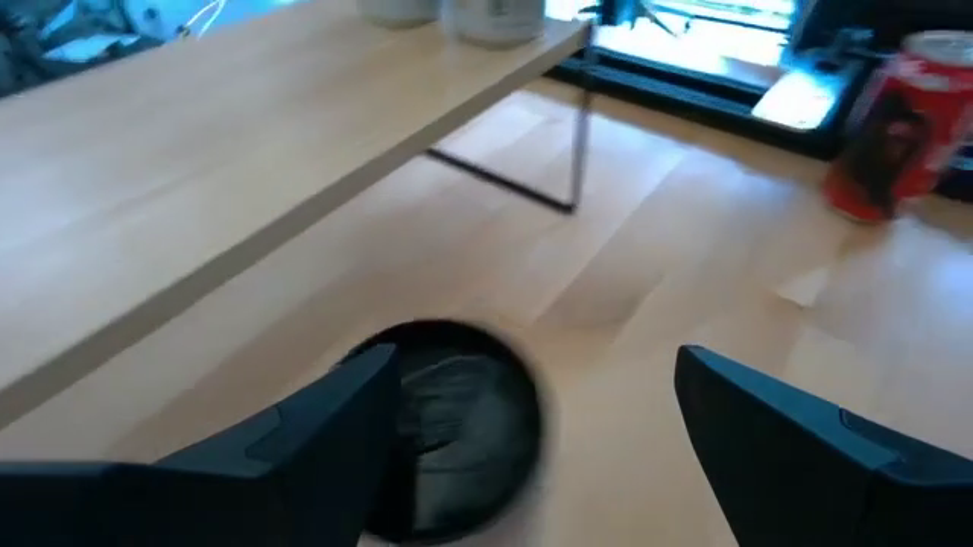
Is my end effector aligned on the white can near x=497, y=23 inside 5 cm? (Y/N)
N
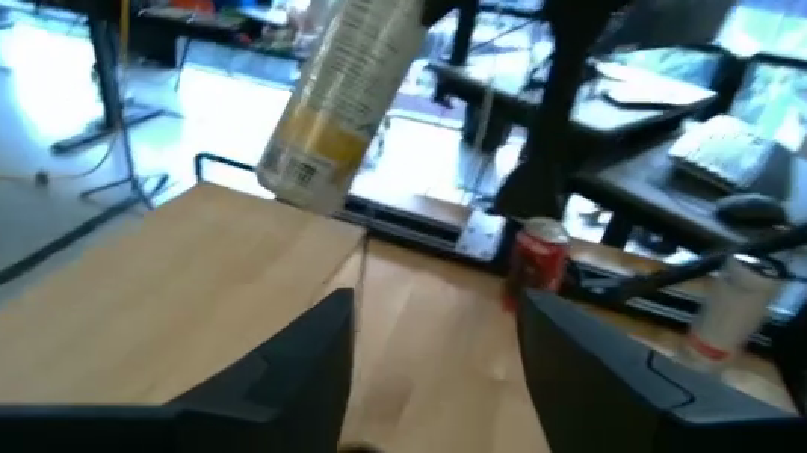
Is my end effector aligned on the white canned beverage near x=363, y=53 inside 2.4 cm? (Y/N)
N
